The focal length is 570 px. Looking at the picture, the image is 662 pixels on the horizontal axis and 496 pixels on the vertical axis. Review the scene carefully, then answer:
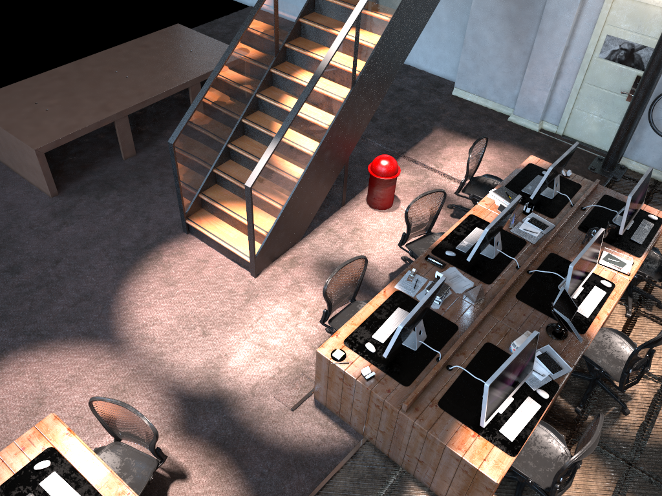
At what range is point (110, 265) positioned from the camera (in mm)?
6486

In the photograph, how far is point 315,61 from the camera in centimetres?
667

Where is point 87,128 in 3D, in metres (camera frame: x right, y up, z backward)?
(-3.08, 1.52, -7.25)

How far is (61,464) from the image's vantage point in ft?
13.3

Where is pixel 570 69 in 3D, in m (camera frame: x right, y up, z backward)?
(3.53, 2.63, -8.44)

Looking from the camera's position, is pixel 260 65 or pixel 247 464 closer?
pixel 247 464

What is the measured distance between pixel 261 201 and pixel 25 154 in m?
3.33

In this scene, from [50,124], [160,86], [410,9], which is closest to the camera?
[410,9]

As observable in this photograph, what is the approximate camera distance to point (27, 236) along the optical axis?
22.2 ft

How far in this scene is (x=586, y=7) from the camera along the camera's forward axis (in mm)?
7877

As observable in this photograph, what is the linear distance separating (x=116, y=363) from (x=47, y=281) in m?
1.46

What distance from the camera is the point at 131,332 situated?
19.1ft

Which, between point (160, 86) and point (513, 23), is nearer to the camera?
point (160, 86)

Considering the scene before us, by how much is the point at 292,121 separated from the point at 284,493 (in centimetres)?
340

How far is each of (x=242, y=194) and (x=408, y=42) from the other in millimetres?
2684

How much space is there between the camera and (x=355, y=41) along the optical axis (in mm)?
5932

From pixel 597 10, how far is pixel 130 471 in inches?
312

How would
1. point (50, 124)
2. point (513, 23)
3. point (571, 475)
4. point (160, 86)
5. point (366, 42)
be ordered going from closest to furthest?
point (571, 475)
point (366, 42)
point (50, 124)
point (160, 86)
point (513, 23)

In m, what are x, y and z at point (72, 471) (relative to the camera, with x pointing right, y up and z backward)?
(-1.81, -1.56, -4.01)

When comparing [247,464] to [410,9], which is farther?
[410,9]

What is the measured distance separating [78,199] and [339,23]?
3.93m

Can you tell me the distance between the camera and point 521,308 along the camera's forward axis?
17.5 ft

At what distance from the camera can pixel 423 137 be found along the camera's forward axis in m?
8.78
